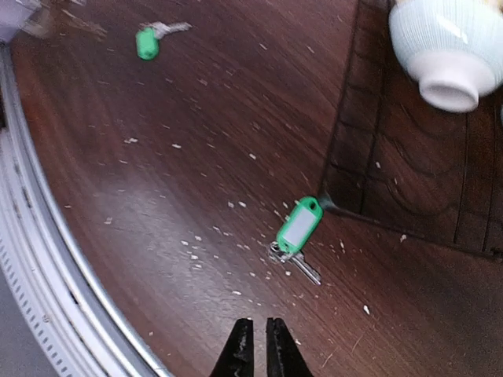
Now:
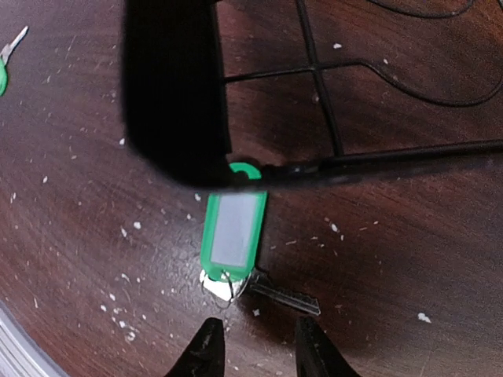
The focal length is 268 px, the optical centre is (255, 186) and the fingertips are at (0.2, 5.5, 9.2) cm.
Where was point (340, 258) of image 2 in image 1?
[339, 260]
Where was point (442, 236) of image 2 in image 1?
[388, 271]
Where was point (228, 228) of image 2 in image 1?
[298, 226]
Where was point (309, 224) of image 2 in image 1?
[332, 239]
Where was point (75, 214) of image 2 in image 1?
[195, 179]
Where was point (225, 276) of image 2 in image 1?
[285, 248]
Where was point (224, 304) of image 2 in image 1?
[274, 263]
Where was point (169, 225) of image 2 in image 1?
[263, 212]
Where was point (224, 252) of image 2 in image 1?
[291, 236]
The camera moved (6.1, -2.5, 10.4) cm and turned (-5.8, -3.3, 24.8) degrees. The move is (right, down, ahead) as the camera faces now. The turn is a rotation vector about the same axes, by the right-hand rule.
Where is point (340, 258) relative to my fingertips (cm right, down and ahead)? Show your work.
In image 1: (339, 260)
Lens distortion: small
With the camera's turn undone = (339, 260) rotated by (5.8, 3.3, -24.8) degrees = (372, 188)
Disparity in y = 188 - 258 = -70 px
Pixels from centre = 188 - 186 = 2 px
Depth = (focal length * move down - pixels from centre * move ahead) / disparity = (268 * (-2.5) - 2 * 10.4) / (-70) = (-670 - 20.8) / (-70) = -690.8 / (-70) = 9.9 cm
Right of the camera ~ 3.3 cm
Down from the camera ~ 2.8 cm
From the fingertips = (right, down, depth) - fingertips = (3.3, 2.8, 9.9) - (0.2, 5.5, 9.2) = (3.1, -2.7, 0.7) cm
Between the fingers? no
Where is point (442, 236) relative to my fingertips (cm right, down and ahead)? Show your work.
In image 1: (388, 271)
Lens distortion: large, but it mostly cancels out here
With the camera's turn undone = (388, 271) rotated by (5.8, 3.3, -24.8) degrees = (424, 178)
Disparity in y = 178 - 236 = -58 px
Pixels from centre = 178 - 186 = -8 px
Depth = (focal length * move down - pixels from centre * move ahead) / disparity = (268 * (-2.5) - (-8) * 10.4) / (-58) = (-670 - (-83.2)) / (-58) = -586.8 / (-58) = 10.1 cm
Right of the camera ~ 8.6 cm
Down from the camera ~ 2.3 cm
From the fingertips = (right, down, depth) - fingertips = (8.6, 2.3, 10.1) - (0.2, 5.5, 9.2) = (8.4, -3.2, 0.9) cm
Between the fingers? no
